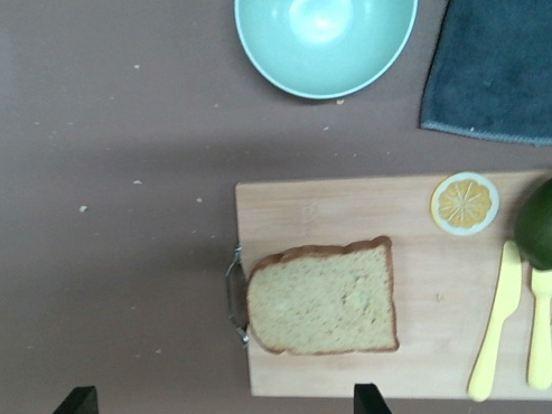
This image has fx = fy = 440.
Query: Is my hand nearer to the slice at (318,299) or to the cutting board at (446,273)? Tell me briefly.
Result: The slice is nearer.
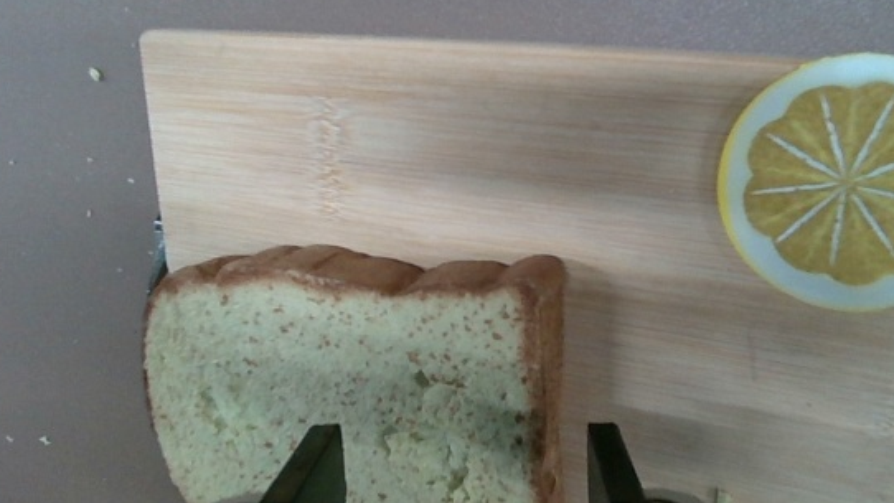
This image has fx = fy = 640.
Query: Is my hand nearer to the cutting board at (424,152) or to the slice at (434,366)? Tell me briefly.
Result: The slice is nearer.
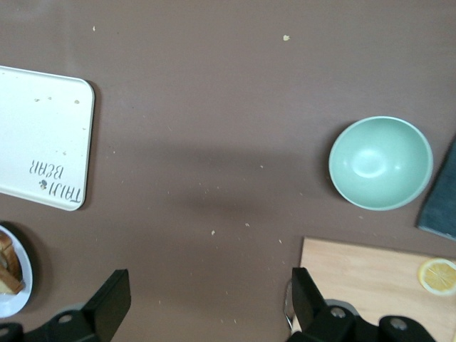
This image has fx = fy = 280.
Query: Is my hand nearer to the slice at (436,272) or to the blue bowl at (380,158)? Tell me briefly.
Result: The blue bowl is nearer.
